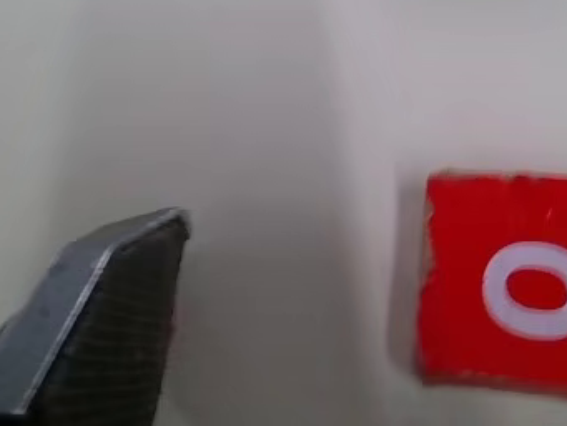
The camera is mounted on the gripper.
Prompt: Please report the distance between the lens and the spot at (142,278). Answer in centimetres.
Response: About 8.3 centimetres from the camera.

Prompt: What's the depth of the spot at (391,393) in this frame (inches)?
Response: Its depth is about 3.8 inches.

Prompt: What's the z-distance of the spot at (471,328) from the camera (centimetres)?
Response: Depth: 9.1 centimetres.

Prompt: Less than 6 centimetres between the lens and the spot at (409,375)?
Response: no

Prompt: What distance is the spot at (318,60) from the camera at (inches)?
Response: It's 4.9 inches away.

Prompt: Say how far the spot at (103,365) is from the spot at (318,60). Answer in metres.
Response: The distance is about 0.073 metres.

